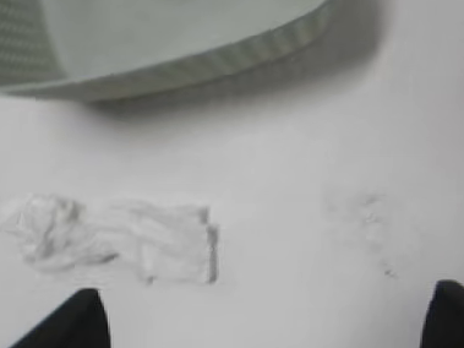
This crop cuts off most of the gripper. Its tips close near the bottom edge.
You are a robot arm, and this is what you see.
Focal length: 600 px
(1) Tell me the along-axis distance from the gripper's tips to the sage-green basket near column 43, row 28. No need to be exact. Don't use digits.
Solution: two hundred eighty-two millimetres
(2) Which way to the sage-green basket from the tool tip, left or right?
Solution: left
